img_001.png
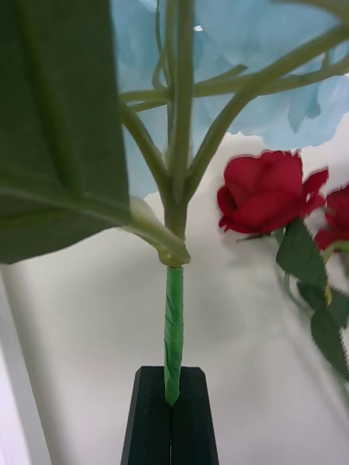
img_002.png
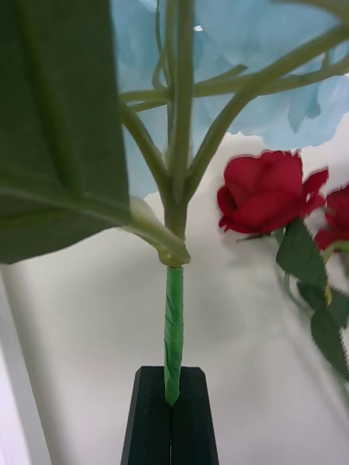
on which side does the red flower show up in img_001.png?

right

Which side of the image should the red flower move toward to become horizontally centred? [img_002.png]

left

